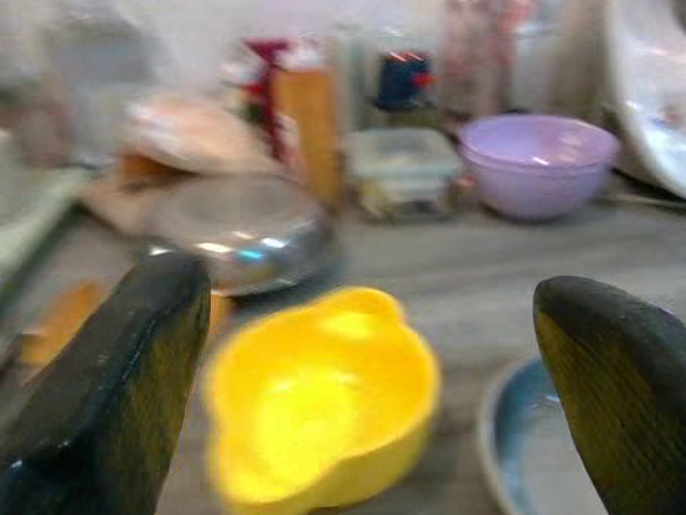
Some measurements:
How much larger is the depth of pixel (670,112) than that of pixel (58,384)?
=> about 430 mm
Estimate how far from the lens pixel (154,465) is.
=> about 74 mm
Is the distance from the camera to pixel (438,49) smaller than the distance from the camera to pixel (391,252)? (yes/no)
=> no
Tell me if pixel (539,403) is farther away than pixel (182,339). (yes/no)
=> yes
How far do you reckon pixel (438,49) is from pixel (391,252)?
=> about 366 mm
